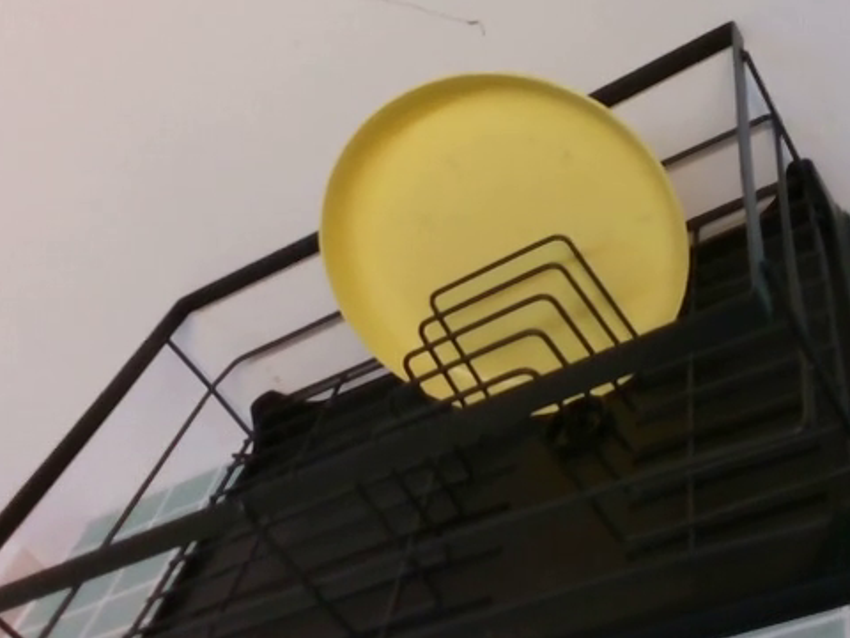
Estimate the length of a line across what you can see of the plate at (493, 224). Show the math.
True size ≈ 18.1 cm
Edges: (333, 292), (655, 159)
Size in the image = √((655 - 333)² + (292 - 159)²) = 348 px
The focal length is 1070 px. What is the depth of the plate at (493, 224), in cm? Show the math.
Distance from the camera = focal length · true size / size in the image = 1070 · 18.1 / 348 = 55.7 cm
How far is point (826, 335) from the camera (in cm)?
41.3
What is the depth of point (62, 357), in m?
0.67
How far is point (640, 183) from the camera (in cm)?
50.4
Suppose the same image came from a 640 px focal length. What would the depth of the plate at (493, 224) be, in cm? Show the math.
Distance from the camera = focal length · true size / size in the image = 640 · 18.1 / 348 = 33.3 cm
